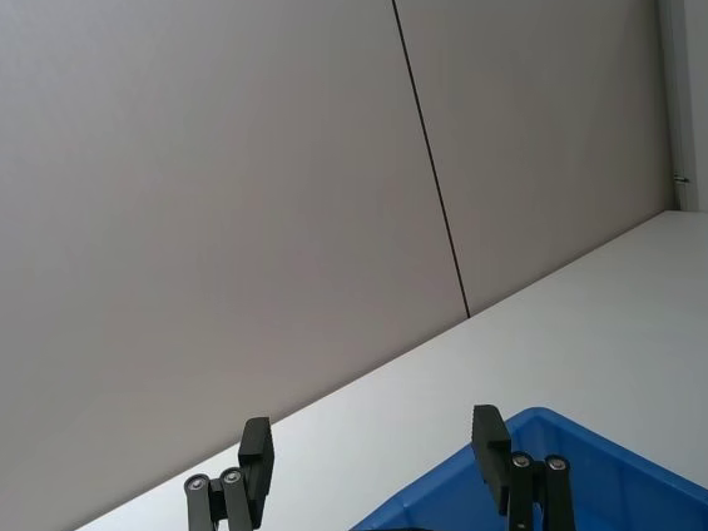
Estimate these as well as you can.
From this vantage point, how far off is the point at (48, 377) in meters? Digits only.
=> 0.428
From this vantage point, how far off is the point at (161, 418) in meters? Digits only.
=> 0.482
From this vantage point, how far off is the point at (168, 232) in meters? Digits only.
=> 0.465
